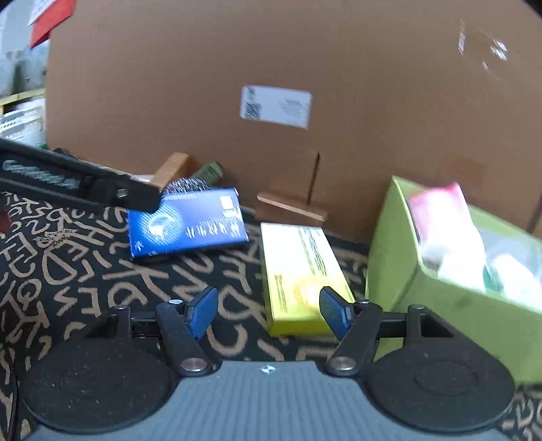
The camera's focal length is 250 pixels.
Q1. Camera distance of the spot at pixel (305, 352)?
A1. 15.9 centimeters

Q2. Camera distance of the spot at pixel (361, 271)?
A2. 24.9 centimeters

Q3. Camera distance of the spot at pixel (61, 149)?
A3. 41.7 centimeters

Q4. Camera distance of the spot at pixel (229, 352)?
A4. 15.0 centimeters

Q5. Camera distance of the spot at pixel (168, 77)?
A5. 28.0 centimeters

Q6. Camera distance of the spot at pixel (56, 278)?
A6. 16.1 centimeters

